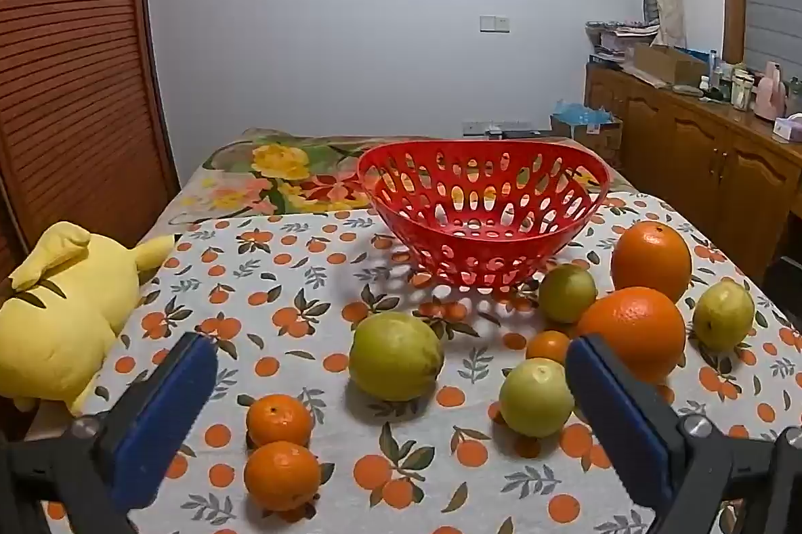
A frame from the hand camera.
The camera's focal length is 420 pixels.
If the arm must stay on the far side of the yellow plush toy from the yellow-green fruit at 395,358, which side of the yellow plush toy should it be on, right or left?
left
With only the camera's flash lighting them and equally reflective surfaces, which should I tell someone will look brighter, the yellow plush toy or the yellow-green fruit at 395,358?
the yellow-green fruit
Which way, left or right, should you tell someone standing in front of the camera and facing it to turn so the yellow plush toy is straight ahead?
right
